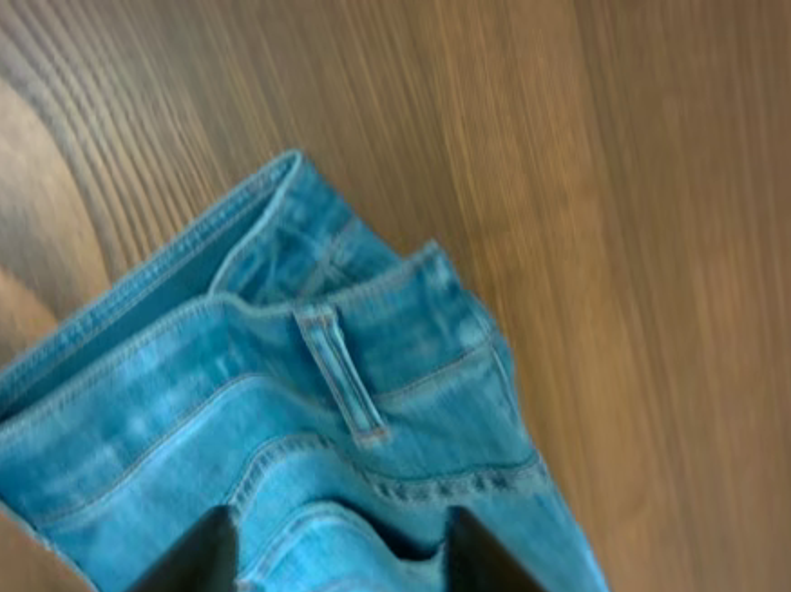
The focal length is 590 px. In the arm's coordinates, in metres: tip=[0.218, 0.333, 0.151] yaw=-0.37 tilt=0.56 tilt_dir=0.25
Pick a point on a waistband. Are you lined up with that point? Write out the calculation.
Waistband: pixel (189, 332)
Going straight down, the gripper lands at: (164, 362)
Error right in the image ≈ 0.011 m
Error up in the image ≈ 0.012 m
Image right, in the arm's axes = (cos(yaw), sin(yaw)) = (cos(-0.37), sin(-0.37)) = (0.932, -0.362)
Image up, in the arm's axes = (-sin(yaw), cos(yaw)) = (0.362, 0.932)
Move = error right × image right + error up × image up = 0.011 × (0.932, -0.362) + 0.012 × (0.362, 0.932) = (0.015, 0.007) m
New position = tip + move = (0.218, 0.333) + (0.015, 0.007) = (0.233, 0.340) m
Distance to move = √(0.015² + 0.007²) = 0.017 m
Lined up (within 0.02 m)? 0.017 < 0.02, so yes
